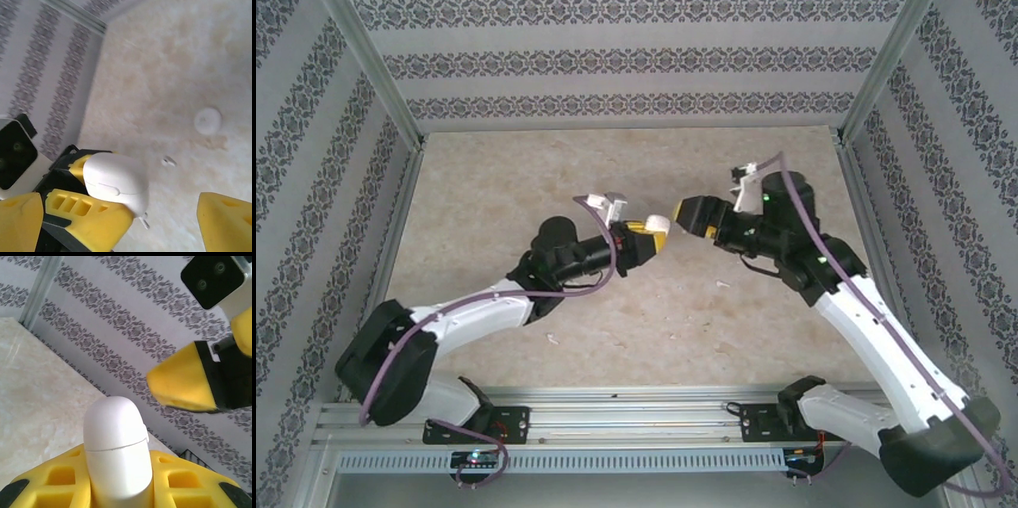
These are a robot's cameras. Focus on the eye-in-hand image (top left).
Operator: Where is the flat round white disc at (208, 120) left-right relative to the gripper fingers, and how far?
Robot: right 160 millimetres
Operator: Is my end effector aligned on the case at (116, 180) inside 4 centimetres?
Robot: yep
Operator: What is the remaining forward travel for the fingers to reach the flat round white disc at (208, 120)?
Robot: 285 millimetres
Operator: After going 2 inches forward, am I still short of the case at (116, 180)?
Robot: nope
